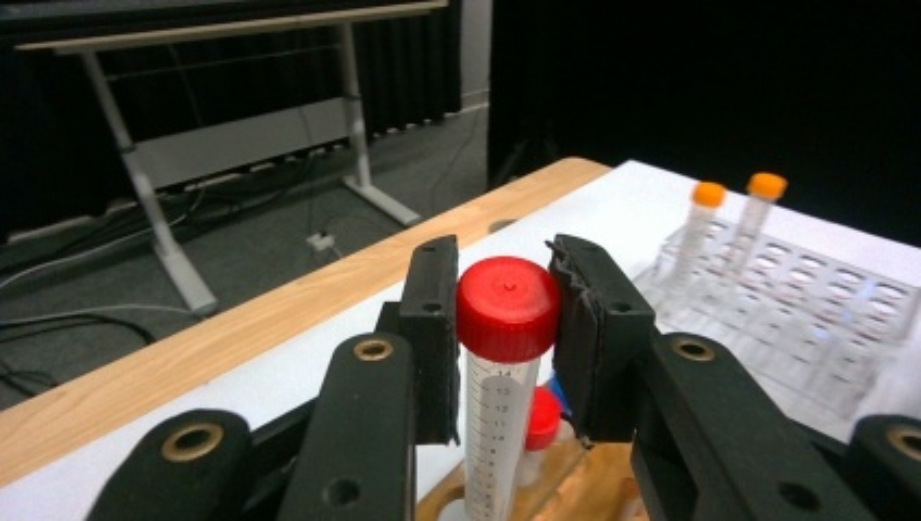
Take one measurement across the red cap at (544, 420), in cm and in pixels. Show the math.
Actual size ≈ 1.9 cm
Opposite edges: (539, 448), (550, 392)
Size in pixels = √((550 - 539)² + (448 - 392)²) = 57 px
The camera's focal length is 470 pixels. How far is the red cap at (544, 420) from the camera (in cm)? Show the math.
Distance = focal length × actual size / size in pixels = 470 × 1.9 / 57 = 15.7 cm
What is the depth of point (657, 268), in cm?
37.3
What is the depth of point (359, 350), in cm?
6.9
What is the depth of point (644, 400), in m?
0.071
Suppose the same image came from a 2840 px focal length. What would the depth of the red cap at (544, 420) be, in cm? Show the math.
Distance = focal length × actual size / size in pixels = 2840 × 1.9 / 57 = 94.7 cm
